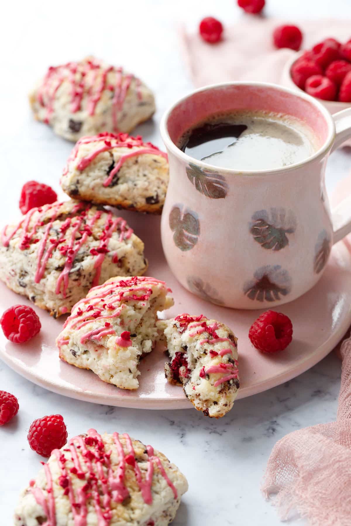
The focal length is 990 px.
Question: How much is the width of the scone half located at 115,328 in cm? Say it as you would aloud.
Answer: Five centimetres

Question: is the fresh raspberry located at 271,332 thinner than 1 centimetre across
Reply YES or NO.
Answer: NO

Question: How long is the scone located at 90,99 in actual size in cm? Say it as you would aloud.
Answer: Eight centimetres

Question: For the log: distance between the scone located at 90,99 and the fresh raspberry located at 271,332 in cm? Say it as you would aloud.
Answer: Twenty-five centimetres

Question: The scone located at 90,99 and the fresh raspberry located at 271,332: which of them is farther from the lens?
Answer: The scone

